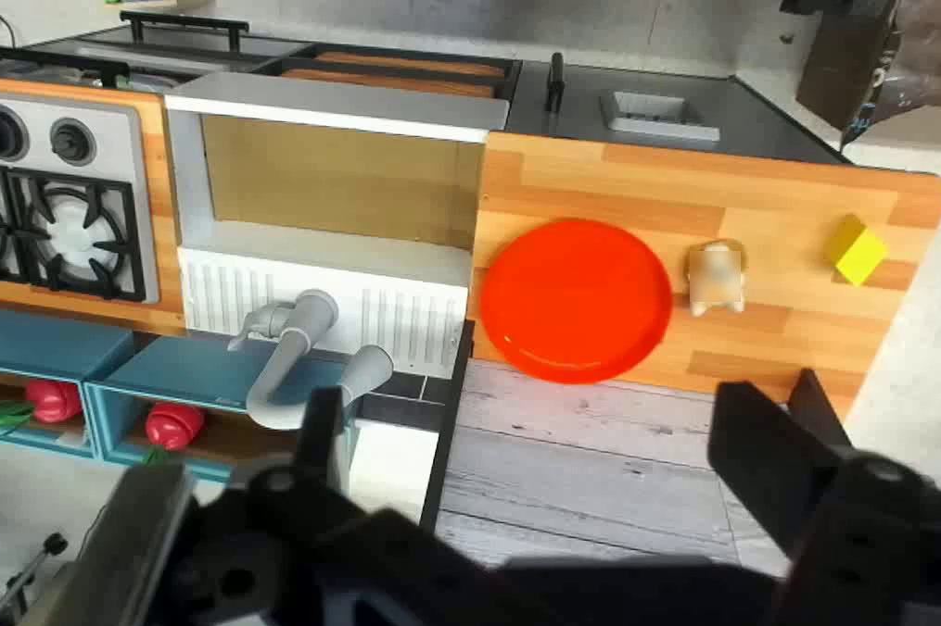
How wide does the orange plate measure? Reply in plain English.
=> Roughly 18.5 centimeters.
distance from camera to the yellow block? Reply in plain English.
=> Approximately 58.1 centimeters.
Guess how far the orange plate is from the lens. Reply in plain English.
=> 68.2 centimeters or so.
